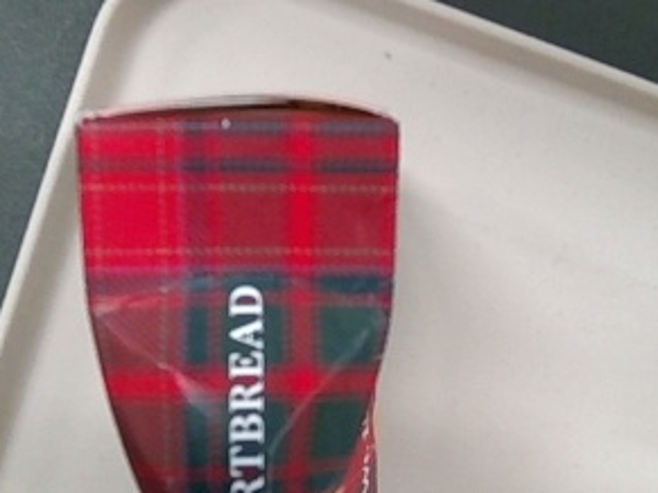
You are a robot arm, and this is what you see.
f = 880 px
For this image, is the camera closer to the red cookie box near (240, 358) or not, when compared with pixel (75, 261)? Yes.
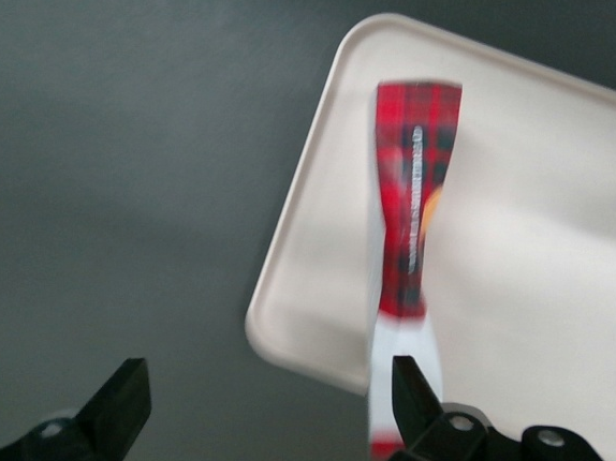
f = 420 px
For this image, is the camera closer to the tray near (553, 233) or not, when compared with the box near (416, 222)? No.
